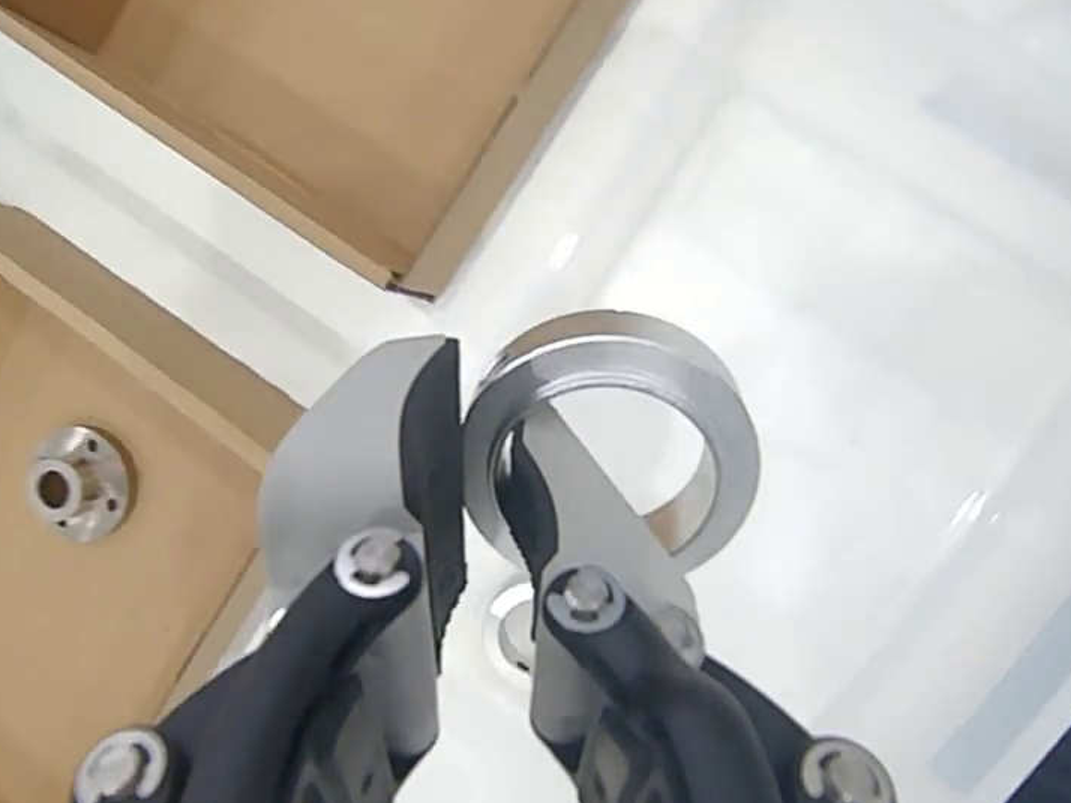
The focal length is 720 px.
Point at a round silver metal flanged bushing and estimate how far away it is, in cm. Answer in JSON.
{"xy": [81, 478], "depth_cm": 33.4}
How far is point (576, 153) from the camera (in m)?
0.30
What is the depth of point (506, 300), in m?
0.31
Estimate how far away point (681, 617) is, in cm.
9.0
